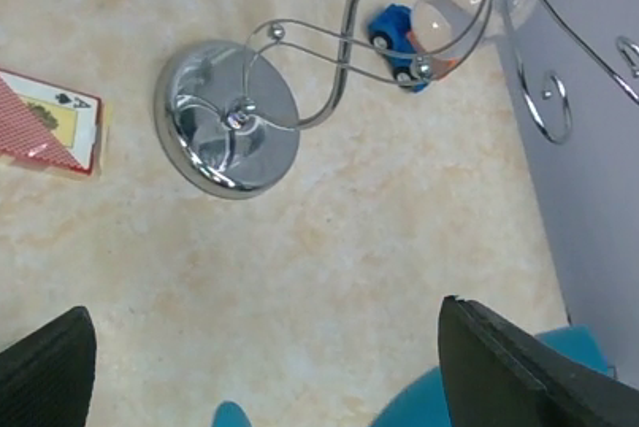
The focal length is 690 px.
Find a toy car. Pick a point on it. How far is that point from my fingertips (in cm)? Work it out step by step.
Where the fingertips would meet: at (275, 318), depth ≈ 14.9 cm
Toy car: at (389, 29), depth ≈ 75.6 cm
Forward = object depth − fingertip depth = 75.6 − 14.9 = 60.7 cm
Right of the fingertips ≈ 12.5 cm
Down from the fingertips ≈ -23.9 cm
Distance = √(forward² + right² + down²) = √(60.7² + 12.5² + (-23.9)²) = 66.4 cm
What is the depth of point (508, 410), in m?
0.107
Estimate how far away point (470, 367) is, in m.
0.127
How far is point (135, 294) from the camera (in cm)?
55.5
